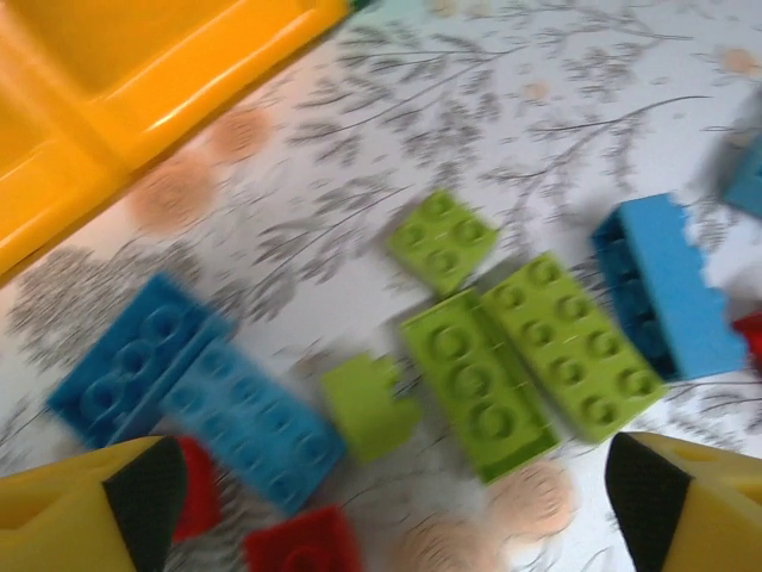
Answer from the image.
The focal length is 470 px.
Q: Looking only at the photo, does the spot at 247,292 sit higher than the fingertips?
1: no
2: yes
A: 2
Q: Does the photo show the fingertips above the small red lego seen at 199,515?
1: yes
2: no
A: 1
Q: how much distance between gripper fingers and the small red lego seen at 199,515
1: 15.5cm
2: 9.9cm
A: 2
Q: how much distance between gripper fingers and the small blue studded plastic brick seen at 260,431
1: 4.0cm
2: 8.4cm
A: 2
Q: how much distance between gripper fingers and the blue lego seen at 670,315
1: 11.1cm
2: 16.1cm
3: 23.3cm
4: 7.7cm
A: 1
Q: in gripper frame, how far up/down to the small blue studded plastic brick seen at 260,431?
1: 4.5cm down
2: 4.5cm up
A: 1
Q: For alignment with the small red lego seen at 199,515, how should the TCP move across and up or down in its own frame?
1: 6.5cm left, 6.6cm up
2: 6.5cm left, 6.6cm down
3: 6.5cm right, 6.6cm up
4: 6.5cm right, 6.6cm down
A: 2
